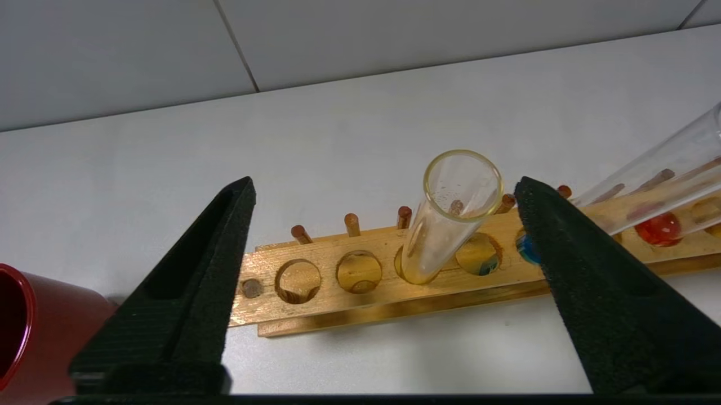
Which would the camera see as farther away: the wooden rack located at (315, 258) or point (143, 195)?
Answer:
point (143, 195)
At what distance from the camera does the dark red cup located at (34, 332) appear? Measure in centimetres.
Answer:
17.9 centimeters
Find the distance between point (19, 167) and the camera. Measure in centimetres.
Answer:
33.3 centimeters
Tell me whether point (650, 224) is closer to the camera than point (325, 163).
Answer:
yes
Check: point (170, 210) nearer than 10 centimeters to camera?
Answer:
no
Has point (250, 55) got more than 60 centimeters of space between it and the camera?
Answer:
no
What's the distance to point (44, 34) from the camera position? Measure in centimetres.
Answer:
26.9 centimeters
